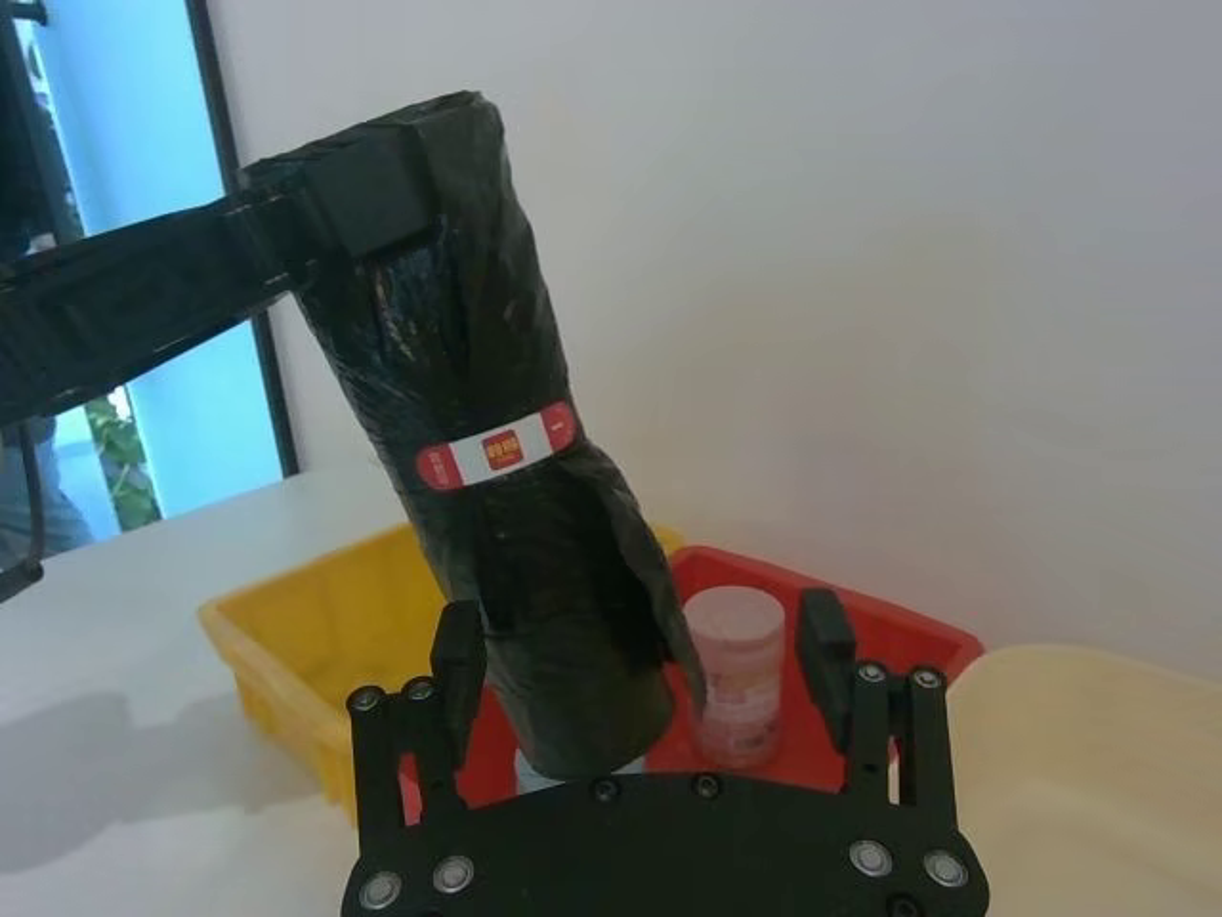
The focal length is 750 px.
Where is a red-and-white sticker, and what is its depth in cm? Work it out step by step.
Location: (493, 453)
Edges: (422, 477), (575, 423)
Apparent size = √((575 − 422)² + (477 − 423)²) = 162 px
Real size ≈ 3.8 cm
Distance from the camera = focal length × real size ÷ apparent size = 750 × 3.8 ÷ 162 = 17.6 cm
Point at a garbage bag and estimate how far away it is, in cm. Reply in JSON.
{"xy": [440, 335], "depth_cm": 15.6}
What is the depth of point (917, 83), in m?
0.366
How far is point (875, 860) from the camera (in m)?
0.100
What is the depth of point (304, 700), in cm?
34.9
